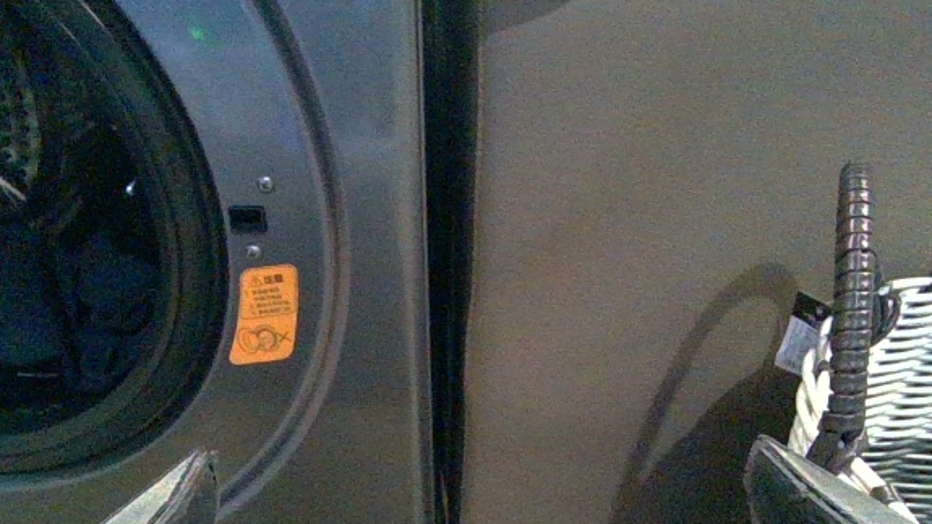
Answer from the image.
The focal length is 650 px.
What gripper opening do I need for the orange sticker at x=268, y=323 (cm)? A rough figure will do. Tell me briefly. 3 cm or so.
